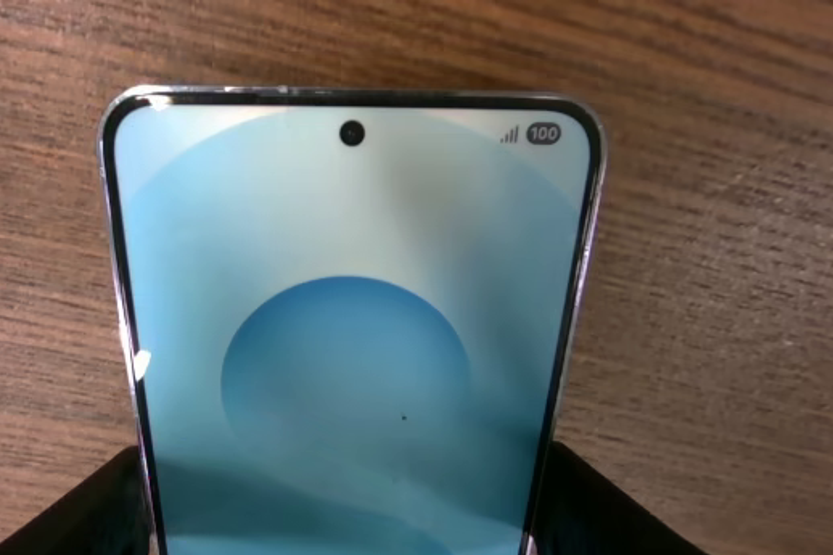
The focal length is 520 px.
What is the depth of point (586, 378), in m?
0.10
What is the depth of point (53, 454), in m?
0.10
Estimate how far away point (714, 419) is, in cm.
9.9
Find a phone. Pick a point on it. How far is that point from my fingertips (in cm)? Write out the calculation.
Where the fingertips would meet: pixel (336, 475), depth: about 9.5 cm
Phone: pixel (349, 226), depth: about 7.1 cm
Forward = object depth - fingertip depth = 7.1 - 9.5 = -2.4 cm
Right of the fingertips: about 0.2 cm
Down from the fingertips: about -4.2 cm
Straight-line distance = sqrt(forward^2 + right^2 + down^2) = sqrt((-2.4)^2 + 0.2^2 + (-4.2)^2) = 4.8 cm
